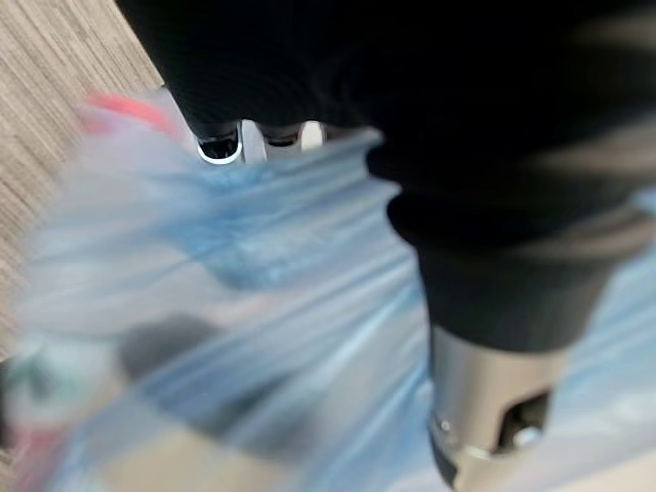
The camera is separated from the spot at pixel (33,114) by 706 mm.
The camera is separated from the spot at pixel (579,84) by 40 mm.
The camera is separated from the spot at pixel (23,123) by 678 mm.
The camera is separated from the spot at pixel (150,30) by 79 mm.
